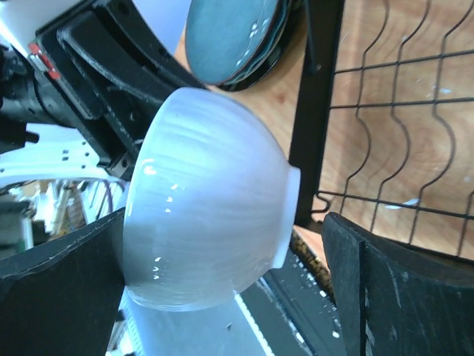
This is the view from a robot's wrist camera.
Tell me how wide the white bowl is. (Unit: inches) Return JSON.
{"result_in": 2.8}

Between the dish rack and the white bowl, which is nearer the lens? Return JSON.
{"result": "white bowl"}

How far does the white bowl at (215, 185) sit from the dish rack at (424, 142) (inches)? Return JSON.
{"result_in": 9.5}

